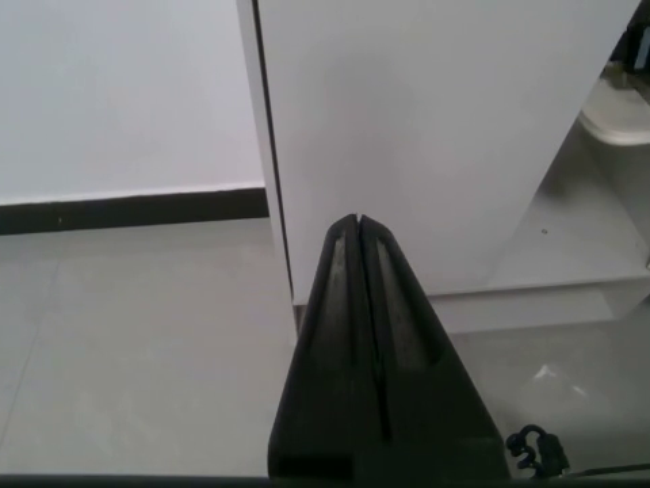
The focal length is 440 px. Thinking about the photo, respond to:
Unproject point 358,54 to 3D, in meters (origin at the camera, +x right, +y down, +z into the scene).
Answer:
(0.023, -0.136, 0.317)

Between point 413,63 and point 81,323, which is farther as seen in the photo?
point 81,323

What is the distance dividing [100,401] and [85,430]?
4.2 centimetres

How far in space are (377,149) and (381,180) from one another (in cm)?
3.9

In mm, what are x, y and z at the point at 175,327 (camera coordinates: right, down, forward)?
(-245, 136, 714)

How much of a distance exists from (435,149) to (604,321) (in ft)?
1.821

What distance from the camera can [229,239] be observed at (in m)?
0.805

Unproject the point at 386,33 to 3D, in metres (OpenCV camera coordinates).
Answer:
(0.042, -0.146, 0.306)

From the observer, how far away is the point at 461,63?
1.086ft

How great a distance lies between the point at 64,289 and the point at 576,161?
872mm

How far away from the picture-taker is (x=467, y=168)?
1.369ft

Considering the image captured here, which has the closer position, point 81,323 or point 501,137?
point 501,137

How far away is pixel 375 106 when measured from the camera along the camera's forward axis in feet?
1.157

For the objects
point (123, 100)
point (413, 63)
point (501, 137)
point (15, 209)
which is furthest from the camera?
point (15, 209)

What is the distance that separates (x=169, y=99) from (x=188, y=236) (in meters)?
0.261

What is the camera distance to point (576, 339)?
2.369 feet

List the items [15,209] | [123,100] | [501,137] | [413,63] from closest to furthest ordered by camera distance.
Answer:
1. [413,63]
2. [501,137]
3. [123,100]
4. [15,209]

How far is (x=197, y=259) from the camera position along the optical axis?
782mm

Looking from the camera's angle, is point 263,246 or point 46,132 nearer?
point 46,132

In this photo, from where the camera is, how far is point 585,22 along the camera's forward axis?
31.5 cm

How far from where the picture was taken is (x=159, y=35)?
0.563 m

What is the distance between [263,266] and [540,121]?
516 mm

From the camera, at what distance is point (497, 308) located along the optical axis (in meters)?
0.718
